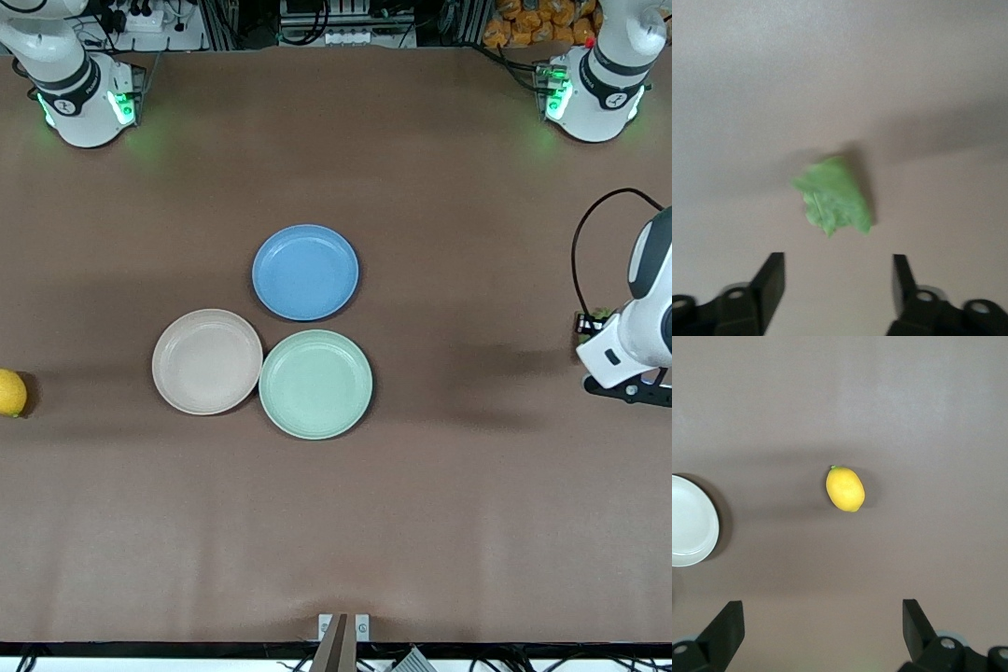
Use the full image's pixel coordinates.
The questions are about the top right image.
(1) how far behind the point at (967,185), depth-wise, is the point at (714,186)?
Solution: About 0.054m
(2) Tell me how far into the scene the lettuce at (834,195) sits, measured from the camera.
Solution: About 0.306m
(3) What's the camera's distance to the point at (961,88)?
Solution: About 0.241m
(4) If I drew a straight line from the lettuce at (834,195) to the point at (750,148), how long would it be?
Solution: About 0.098m
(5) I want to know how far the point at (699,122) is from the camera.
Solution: About 0.299m
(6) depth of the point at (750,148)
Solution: About 0.304m
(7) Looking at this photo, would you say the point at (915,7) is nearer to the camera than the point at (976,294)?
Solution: Yes
